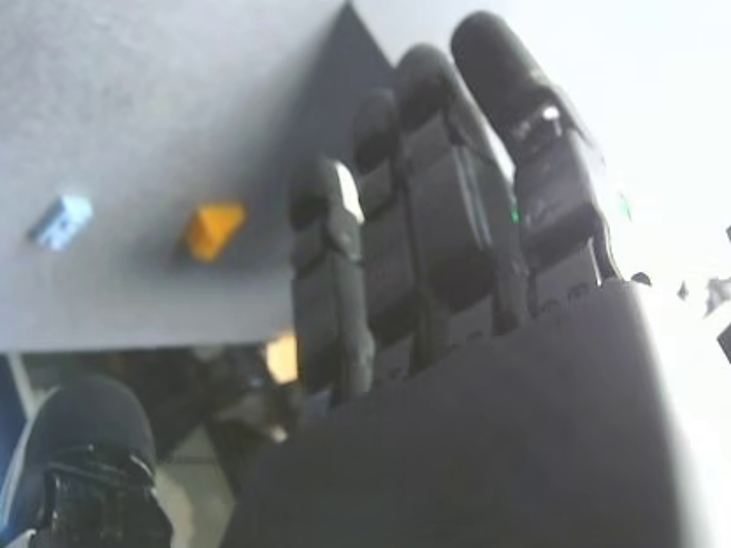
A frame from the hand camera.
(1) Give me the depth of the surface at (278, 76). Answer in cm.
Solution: 30.3
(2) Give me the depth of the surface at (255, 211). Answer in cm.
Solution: 41.1
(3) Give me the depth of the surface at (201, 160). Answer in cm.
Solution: 33.2
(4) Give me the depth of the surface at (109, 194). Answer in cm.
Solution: 32.0
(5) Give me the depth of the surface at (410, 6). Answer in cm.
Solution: 26.3
